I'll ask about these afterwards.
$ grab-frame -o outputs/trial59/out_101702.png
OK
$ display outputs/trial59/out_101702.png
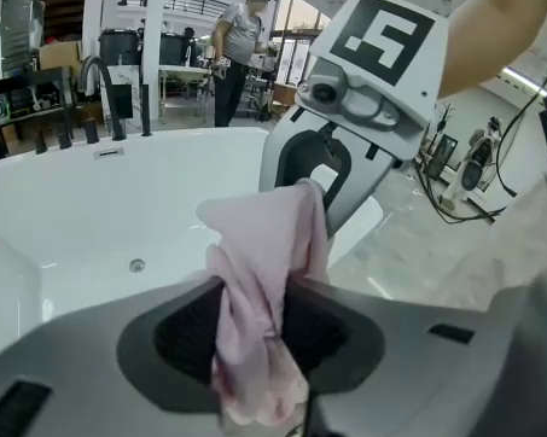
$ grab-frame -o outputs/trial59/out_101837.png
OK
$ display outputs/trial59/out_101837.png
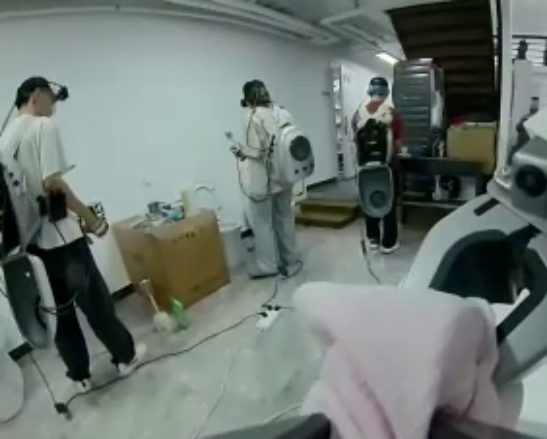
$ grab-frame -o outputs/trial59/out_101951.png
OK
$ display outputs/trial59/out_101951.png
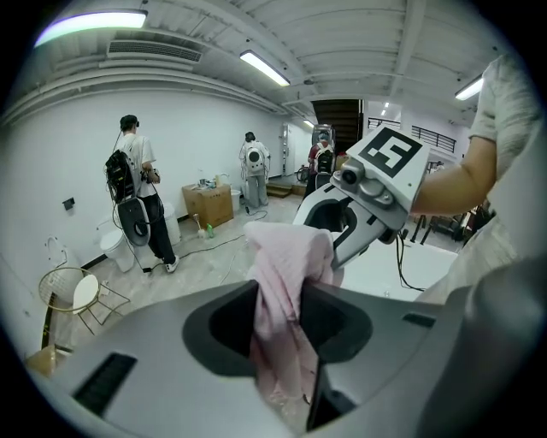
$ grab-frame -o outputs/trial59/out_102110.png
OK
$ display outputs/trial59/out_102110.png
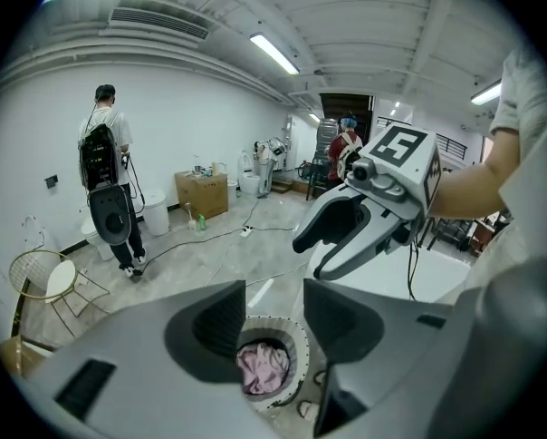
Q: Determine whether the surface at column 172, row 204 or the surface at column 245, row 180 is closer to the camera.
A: The surface at column 172, row 204
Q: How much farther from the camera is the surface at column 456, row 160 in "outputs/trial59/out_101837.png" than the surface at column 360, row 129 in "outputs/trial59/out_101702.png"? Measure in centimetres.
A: 240.2 cm
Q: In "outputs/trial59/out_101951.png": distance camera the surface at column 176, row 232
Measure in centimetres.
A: 164.5 cm
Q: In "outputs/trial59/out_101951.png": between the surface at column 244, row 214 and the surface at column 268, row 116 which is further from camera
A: The surface at column 268, row 116
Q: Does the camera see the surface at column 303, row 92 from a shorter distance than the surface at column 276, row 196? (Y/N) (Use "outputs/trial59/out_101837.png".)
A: N
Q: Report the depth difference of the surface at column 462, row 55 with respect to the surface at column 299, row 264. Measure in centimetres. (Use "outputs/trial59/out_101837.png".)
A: 72.7 cm
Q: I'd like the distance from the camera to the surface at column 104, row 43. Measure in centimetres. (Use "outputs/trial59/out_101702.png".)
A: 111.8 cm
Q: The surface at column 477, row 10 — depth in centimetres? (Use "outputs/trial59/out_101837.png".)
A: 271.6 cm
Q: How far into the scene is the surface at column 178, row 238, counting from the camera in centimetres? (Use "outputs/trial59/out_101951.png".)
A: 171.3 cm
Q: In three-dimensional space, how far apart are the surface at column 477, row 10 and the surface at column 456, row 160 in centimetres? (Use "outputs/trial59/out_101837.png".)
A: 212.1 cm
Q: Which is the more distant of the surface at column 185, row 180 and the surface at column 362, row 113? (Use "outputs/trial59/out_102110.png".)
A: The surface at column 362, row 113
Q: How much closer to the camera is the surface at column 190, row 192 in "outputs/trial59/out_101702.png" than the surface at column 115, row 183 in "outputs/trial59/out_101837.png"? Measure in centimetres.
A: 191.2 cm
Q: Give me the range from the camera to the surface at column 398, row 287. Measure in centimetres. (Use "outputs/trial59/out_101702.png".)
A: 112.4 cm
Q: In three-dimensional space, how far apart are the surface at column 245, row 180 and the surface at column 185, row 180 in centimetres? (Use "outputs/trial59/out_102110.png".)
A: 154.3 cm
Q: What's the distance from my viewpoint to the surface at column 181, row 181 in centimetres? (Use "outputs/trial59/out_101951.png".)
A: 212.6 cm
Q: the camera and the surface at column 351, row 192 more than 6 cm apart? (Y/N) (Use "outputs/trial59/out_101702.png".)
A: Y
